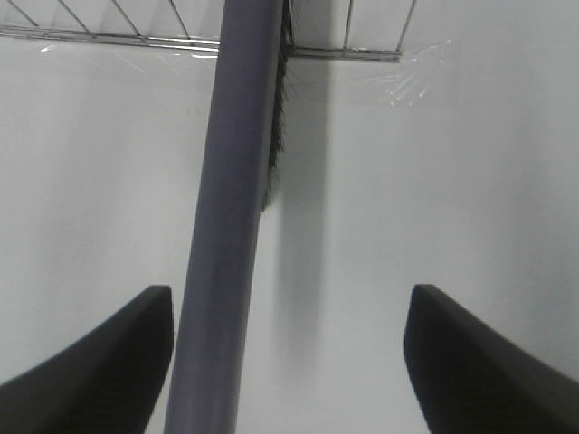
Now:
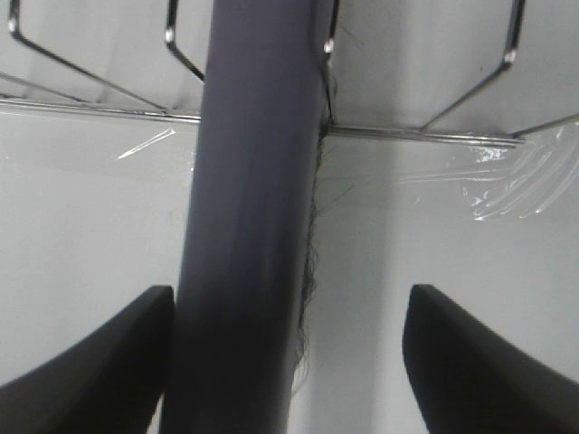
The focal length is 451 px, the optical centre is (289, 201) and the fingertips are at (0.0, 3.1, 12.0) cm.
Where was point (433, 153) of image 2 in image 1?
[352, 66]
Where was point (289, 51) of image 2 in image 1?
out of view
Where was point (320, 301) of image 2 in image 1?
[287, 163]
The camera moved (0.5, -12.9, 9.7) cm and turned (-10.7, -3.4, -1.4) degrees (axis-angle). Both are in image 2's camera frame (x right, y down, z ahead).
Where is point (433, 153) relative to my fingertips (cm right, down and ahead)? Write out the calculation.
Match in image 1: (352, 66)
Lens distortion: small
Without the rotation = (352, 66) rotated by (10.7, 3.4, 1.4) degrees = (390, -32)
Disparity in y = -32 - 153 = -185 px
Pixels from centre = -32 - 201 = -233 px
Depth = (focal length · move down - pixels from centre · move ahead) / disparity = (451 · (-12.9) - (-233) · 9.7) / (-185) = (-5817.9 - (-2260.1)) / (-185) = -3557.8 / (-185) = 19.2 cm
Right of the camera = (x - centre x) · depth / focal length = (433 - 289) · 19.2 / 451 = 6.1 cm
Down from the camera = (y - centre y) · depth / focal length = (153 - 201) · 19.2 / 451 = -2.0 cm
Offset = (right, down, depth) - fingertips = (6.1, -2.0, 19.2) - (0.0, 3.1, 12.0) = (6.1, -5.1, 7.2) cm
Would the fingertips close on that exact spot? no
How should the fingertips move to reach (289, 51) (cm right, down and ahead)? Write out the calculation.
Match in image 1: out of view, so can't triangulate
Depth ≈ 10.5 cm
Right of the camera = (x - centre x) · depth / focal length = (289 - 289) · 10.5 / 451 = 0.0 cm
Down from the camera = (y - centre y) · depth / focal length = (51 - 201) · 10.5 / 451 = -3.5 cm
Offset = (right, down, depth) - fingertips = (0.0, -3.5, 10.5) - (0.0, 3.1, 12.0) = (0.0, -6.6, -1.5) cm
Would the fingertips close on that exact spot? no
